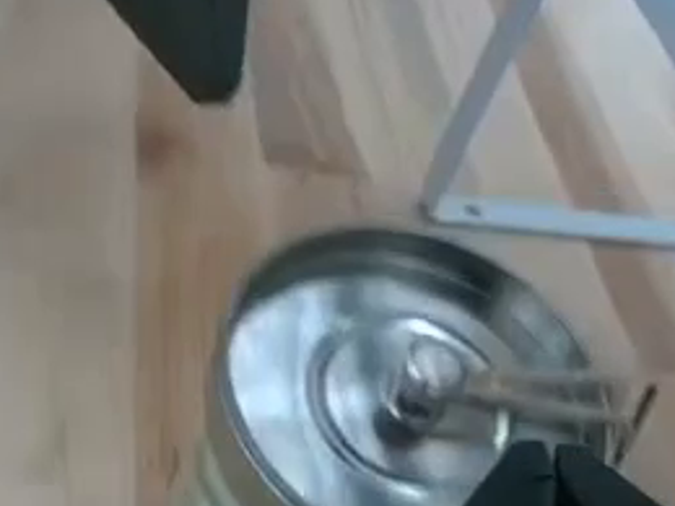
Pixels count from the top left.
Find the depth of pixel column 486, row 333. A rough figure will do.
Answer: 0.16 meters
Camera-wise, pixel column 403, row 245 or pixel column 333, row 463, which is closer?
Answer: Pixel column 333, row 463
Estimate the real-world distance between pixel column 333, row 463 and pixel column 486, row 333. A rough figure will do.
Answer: 0.04 meters
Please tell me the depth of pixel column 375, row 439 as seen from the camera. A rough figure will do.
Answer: 0.14 meters
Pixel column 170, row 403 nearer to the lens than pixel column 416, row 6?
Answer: Yep
